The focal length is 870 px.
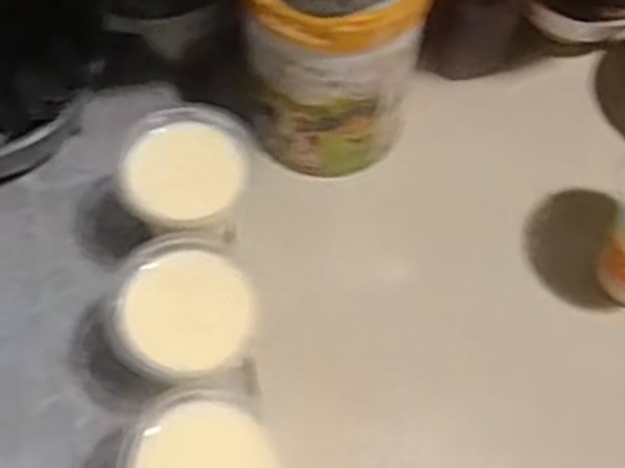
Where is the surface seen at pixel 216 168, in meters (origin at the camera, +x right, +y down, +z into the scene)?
(-0.070, -0.048, 0.636)

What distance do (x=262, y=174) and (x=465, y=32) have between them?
198 millimetres

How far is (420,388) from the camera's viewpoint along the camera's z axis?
618mm

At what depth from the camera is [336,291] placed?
65.0 cm

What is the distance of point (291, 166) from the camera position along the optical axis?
67.0 cm

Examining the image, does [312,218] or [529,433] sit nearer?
[529,433]

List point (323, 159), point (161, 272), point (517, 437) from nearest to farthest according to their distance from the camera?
point (161, 272)
point (517, 437)
point (323, 159)

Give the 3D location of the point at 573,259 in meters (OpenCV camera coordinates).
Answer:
(0.196, 0.018, 0.655)

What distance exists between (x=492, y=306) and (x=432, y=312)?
45 mm

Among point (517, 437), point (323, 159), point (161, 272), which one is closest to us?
point (161, 272)

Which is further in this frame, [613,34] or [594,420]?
[613,34]

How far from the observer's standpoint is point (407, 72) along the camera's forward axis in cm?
63.4

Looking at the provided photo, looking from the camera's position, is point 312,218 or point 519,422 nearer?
point 519,422

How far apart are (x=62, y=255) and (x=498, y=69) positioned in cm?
38.4

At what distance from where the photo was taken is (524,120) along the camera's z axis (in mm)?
716

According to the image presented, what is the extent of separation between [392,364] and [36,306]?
0.261 metres

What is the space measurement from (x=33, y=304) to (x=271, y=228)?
18.2 cm

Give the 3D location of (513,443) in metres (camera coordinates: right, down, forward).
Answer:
(0.135, 0.139, 0.594)

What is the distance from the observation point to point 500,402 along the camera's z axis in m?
0.608

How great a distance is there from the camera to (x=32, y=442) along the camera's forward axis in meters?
0.603

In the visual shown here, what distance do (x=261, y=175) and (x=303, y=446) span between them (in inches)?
8.03

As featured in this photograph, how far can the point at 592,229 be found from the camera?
650 millimetres

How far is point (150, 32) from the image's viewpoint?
0.670m
